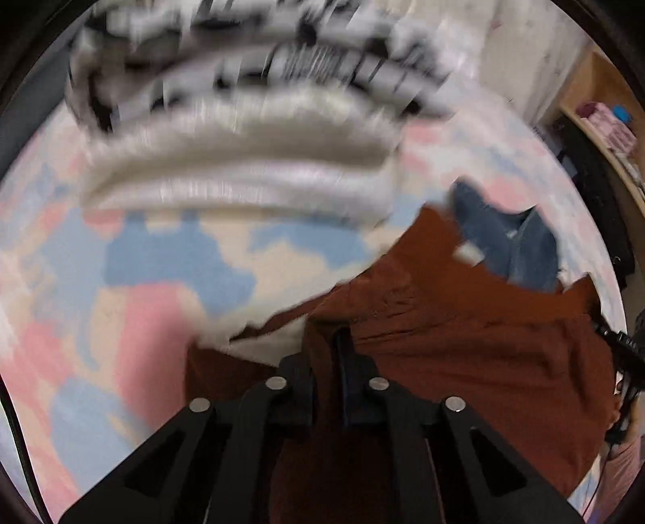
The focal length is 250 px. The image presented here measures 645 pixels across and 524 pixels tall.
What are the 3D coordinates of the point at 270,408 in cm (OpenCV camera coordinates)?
(-1.5, 4.1, 6.7)

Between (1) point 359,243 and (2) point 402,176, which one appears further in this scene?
(2) point 402,176

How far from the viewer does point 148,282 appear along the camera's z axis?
0.132m

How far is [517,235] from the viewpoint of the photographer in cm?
20.8

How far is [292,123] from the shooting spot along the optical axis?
0.396 feet

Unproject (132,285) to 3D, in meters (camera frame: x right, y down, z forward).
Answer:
(-0.124, 0.008, 0.128)

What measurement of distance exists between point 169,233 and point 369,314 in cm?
14.4

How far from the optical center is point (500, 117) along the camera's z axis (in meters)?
0.465

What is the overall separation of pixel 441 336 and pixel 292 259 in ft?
0.337

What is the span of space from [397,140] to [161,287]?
0.594 ft

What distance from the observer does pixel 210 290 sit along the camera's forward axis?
0.454 feet

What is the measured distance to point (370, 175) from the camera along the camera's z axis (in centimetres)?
16.2

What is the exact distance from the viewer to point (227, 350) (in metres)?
0.110

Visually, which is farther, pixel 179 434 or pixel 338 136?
pixel 338 136

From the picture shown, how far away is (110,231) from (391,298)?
211 mm

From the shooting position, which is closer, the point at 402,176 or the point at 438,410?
the point at 438,410

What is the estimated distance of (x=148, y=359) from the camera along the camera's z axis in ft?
0.365

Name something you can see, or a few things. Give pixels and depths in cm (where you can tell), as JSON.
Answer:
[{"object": "rust-brown garment", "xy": [464, 343], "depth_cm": 12.4}, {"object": "pastel patterned bedspread", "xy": [161, 262], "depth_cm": 14.0}, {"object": "wooden shelf", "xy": [596, 79]}]
